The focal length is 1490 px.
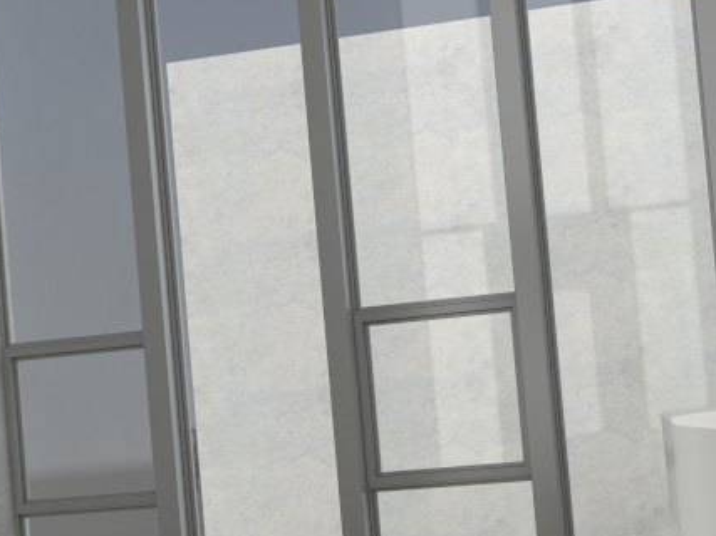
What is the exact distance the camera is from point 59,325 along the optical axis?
24.6ft

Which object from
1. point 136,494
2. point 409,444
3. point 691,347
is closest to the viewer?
point 691,347

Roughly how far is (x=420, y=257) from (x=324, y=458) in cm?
104

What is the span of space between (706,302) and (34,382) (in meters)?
3.32

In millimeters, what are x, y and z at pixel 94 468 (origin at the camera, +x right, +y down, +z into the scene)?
(-1266, 976, 7388)

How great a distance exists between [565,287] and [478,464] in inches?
35.5

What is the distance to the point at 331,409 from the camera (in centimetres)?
699

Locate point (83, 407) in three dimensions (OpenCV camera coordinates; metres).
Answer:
(-1.32, 0.68, 7.43)

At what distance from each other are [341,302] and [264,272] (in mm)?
468

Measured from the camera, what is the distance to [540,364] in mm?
6535

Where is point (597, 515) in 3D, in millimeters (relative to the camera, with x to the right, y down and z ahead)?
(1065, 1103, 6525)

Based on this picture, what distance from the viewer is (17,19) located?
765 centimetres

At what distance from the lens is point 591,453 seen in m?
6.55

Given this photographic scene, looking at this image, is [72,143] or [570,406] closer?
[570,406]

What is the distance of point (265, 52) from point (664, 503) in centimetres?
282

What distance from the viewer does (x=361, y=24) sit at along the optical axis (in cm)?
703

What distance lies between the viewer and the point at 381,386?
691 cm

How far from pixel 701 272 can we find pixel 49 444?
3295 mm

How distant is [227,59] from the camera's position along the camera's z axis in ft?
23.8

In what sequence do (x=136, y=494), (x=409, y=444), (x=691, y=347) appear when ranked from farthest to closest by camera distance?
(x=136, y=494)
(x=409, y=444)
(x=691, y=347)

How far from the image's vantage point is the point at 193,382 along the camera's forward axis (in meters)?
7.23

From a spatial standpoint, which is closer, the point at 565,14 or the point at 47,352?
the point at 565,14

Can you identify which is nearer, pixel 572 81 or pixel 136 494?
pixel 572 81
